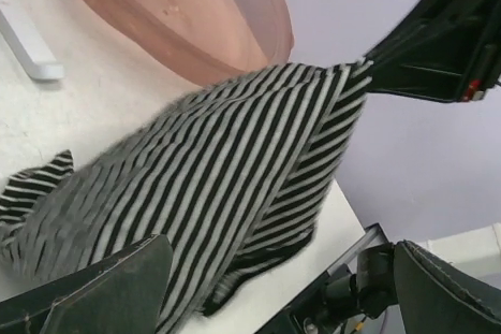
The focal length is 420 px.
In the left-right direction, how far is the blue-and-white striped garment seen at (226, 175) from the fingers?
A: 4.3 cm right B: 4.3 cm left
-> B
what's the forward distance to the blue-and-white striped garment from the fingertips along the tool axis
A: 17.2 cm B: 11.1 cm
-> B
